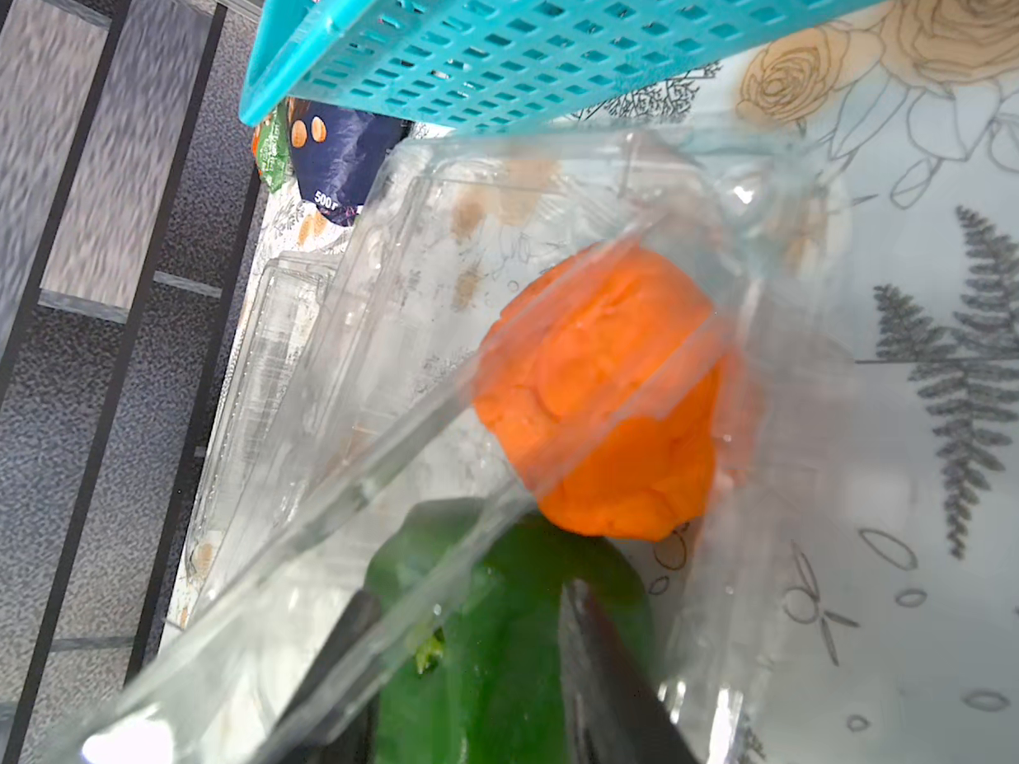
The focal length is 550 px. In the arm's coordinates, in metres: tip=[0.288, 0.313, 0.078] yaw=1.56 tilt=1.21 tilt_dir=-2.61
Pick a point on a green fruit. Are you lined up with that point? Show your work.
Green fruit: pixel (471, 728)
Where the gripper would land if lowered vertically: (703, 616)
Offset right in the image ≈ -0.008 m
Offset up in the image ≈ -0.017 m
Image right, in the arm's axes = (cos(yaw), sin(yaw)) = (cos(1.56), sin(1.56)) = (0.011, 1.000)
Image up, in the arm's axes = (-sin(yaw), cos(yaw)) = (-1.000, 0.011)
Move = offset right * image right + offset up * image up = -0.008 * (0.011, 1.000) + (-0.017) * (-1.000, 0.011) = (0.017, -0.008) m
Target = tip + move = (0.288, 0.313) + (0.017, -0.008) = (0.305, 0.305) m
Distance to move = sqrt(0.017^2 + (-0.008)^2) = 0.019 m
Lined up (within 0.02 m)? 0.019 < 0.02, so yes
